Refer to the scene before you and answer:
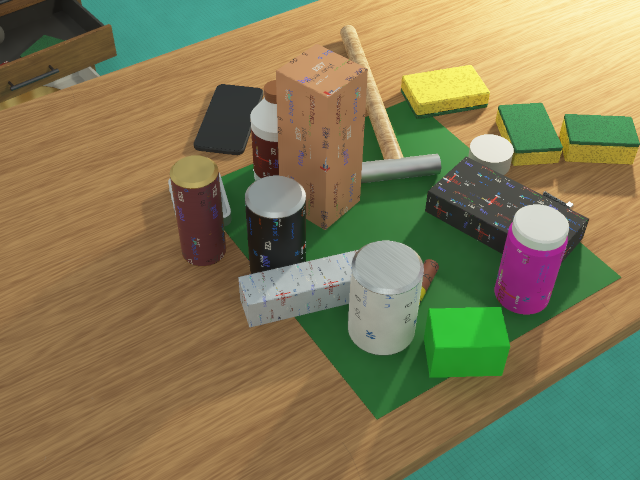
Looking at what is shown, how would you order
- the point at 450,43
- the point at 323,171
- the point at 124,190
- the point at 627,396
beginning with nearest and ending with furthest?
the point at 323,171, the point at 124,190, the point at 450,43, the point at 627,396

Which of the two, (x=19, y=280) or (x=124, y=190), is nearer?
(x=19, y=280)

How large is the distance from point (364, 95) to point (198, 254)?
264 mm

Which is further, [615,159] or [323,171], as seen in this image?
[615,159]

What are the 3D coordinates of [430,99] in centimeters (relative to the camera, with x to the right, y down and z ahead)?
(15.4, -19.6, 120.6)

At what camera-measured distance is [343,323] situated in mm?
968

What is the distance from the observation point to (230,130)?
3.892 feet

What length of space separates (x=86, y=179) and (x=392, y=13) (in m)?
0.583

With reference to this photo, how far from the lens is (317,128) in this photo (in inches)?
37.84

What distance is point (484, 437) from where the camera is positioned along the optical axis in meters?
1.900

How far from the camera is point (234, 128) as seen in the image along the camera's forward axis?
1.189 meters

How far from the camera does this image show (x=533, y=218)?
913 millimetres

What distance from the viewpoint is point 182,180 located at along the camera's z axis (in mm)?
931

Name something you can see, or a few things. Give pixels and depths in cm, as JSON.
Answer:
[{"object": "sponge", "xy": [529, 133], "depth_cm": 115.7}]

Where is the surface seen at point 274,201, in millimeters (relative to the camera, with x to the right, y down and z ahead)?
(-49, -41, 926)

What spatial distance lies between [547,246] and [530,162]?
0.282m

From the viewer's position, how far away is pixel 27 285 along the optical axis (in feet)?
3.289

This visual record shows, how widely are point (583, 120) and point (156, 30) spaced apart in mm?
2113
